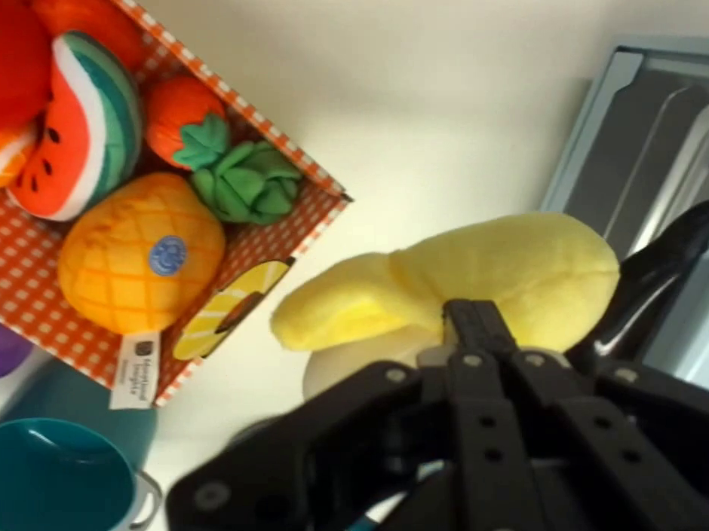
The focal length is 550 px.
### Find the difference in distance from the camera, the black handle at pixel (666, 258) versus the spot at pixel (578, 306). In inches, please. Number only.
1.7

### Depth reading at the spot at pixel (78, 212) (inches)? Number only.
12.9

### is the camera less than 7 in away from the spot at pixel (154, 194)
nope

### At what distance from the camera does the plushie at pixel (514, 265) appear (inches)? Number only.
6.6

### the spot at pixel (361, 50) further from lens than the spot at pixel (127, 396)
yep

